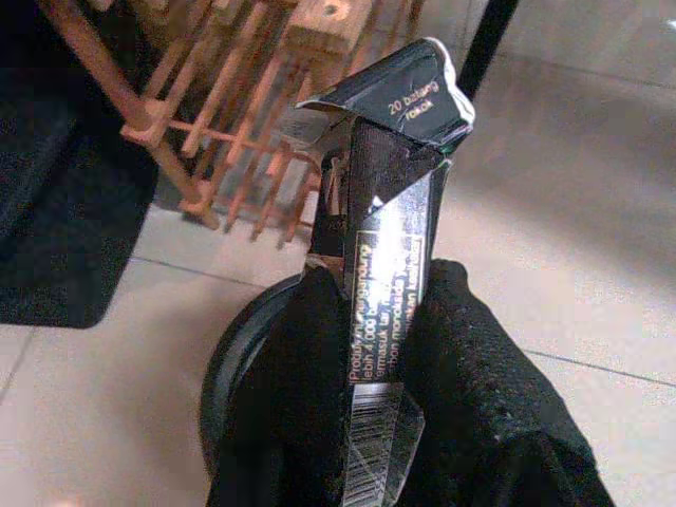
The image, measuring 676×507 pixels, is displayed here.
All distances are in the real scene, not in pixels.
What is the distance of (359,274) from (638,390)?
691 mm

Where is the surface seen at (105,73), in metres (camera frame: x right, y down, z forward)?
(-0.199, -0.148, 0.352)

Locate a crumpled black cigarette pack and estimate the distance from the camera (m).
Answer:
[382, 243], 0.077 m

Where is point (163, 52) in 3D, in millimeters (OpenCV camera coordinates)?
(-193, -213, 452)

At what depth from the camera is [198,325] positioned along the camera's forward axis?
2.013ft

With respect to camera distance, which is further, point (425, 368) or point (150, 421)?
point (150, 421)

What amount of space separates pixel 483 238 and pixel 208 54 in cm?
46.3

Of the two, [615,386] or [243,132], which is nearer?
[243,132]

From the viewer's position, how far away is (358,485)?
0.290ft

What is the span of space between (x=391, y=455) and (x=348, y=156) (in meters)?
0.061

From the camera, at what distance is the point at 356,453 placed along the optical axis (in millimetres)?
85

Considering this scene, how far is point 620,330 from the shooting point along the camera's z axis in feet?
2.058

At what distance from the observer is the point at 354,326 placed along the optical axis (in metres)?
0.077

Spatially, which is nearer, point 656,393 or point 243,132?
point 243,132

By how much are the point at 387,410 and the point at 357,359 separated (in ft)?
0.043

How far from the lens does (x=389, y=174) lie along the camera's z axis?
78 mm

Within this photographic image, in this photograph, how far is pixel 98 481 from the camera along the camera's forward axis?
543 millimetres

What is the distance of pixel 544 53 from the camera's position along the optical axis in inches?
31.98
